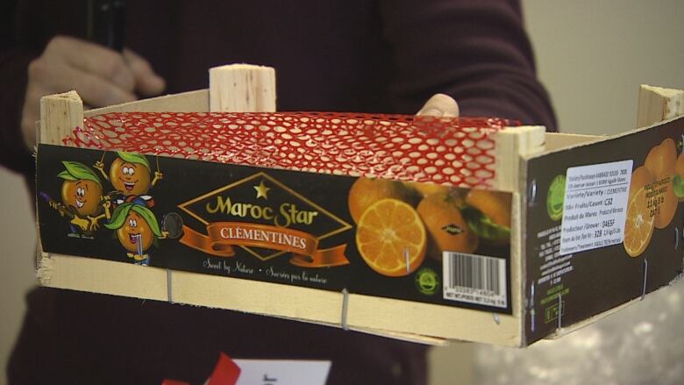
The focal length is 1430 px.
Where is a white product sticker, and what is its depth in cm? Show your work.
Pixel: (594, 206)
Opposite edges: (576, 252), (612, 162)
Apparent size = sqrt((612 - 576)^2 + (252 - 162)^2) = 97 px
Real size ≈ 5.3 cm
Depth = focal length * real size / apparent size = 1430 * 5.3 / 97 = 78.1 cm
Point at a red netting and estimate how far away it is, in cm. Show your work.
Pixel: (309, 144)
Opposite edges: (63, 140), (491, 151)
Apparent size = sqrt((491 - 63)^2 + (151 - 140)^2) = 428 px
Real size ≈ 25.4 cm
Depth = focal length * real size / apparent size = 1430 * 25.4 / 428 = 84.9 cm
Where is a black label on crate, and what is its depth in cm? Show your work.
Pixel: (279, 225)
Opposite edges: (37, 197), (507, 253)
Apparent size = sqrt((507 - 37)^2 + (253 - 197)^2) = 473 px
Real size ≈ 26.6 cm
Depth = focal length * real size / apparent size = 1430 * 26.6 / 473 = 80.4 cm
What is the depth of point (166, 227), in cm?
83.6
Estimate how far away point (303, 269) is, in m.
0.803
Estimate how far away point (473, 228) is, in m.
0.752
